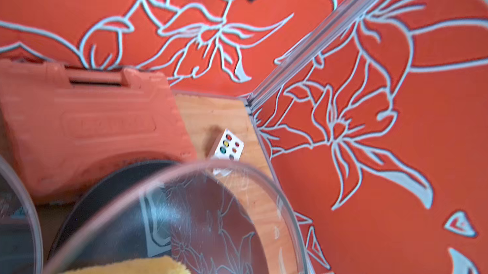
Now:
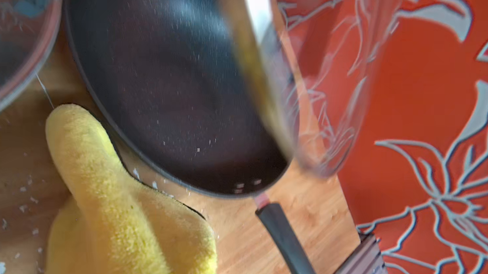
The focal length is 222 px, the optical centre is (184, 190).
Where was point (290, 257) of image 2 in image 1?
out of view
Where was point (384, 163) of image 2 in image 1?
out of view
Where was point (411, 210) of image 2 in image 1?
out of view
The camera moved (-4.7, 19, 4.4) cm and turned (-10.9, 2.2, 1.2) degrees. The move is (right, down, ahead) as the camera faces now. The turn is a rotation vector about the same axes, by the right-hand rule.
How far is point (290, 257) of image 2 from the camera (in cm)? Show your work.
Match in image 1: out of view, so can't triangulate
Depth ≈ 23.9 cm
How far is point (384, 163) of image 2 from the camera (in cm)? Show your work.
Match in image 1: out of view, so can't triangulate
Depth ≈ 52.0 cm
